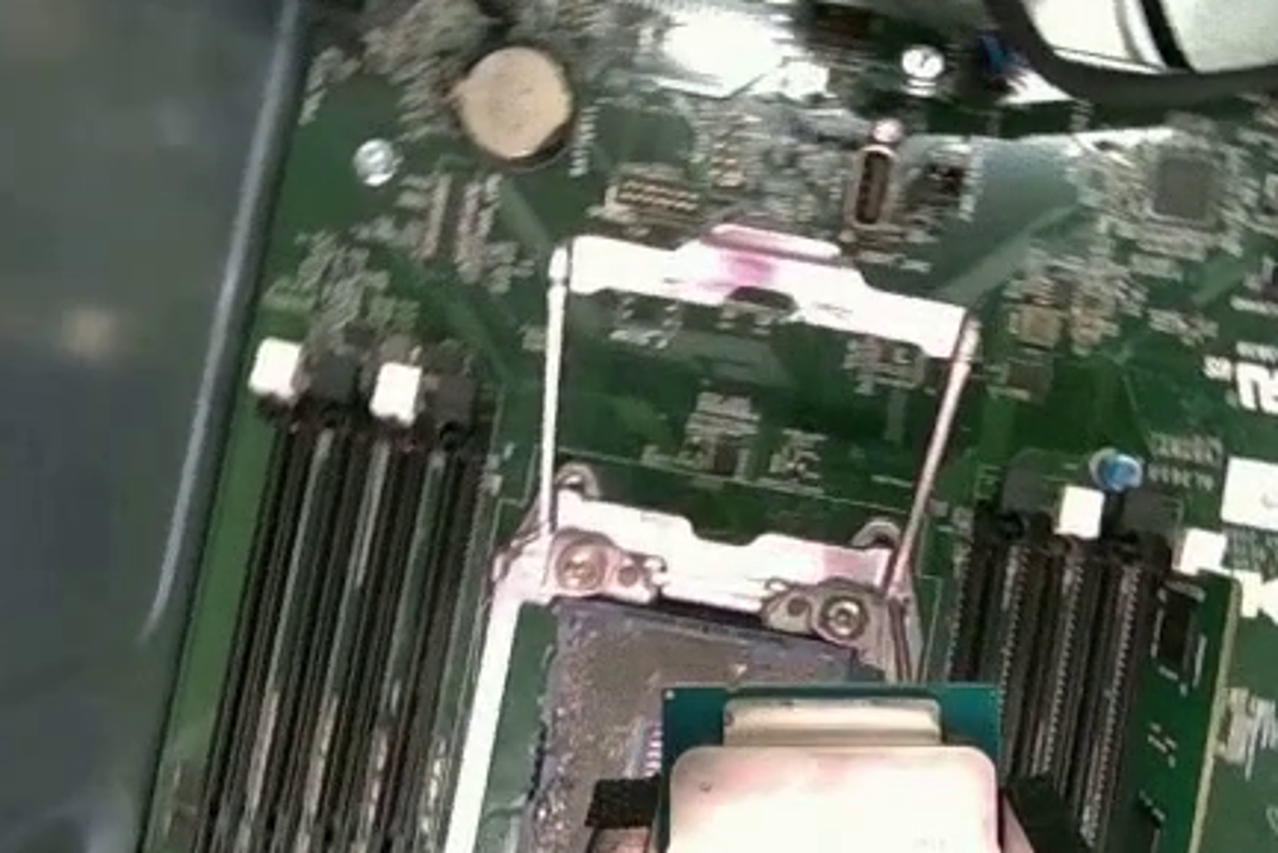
Q: Before the grasp: does the coin battery seen at (517, 95) fit within a 2 inches grip aperture?
A: Yes.
Q: how far apart the green motherboard seen at (1241, 302) and the coin battery seen at (517, 95)
Reply in plain English.
A: 5.4 inches or so.
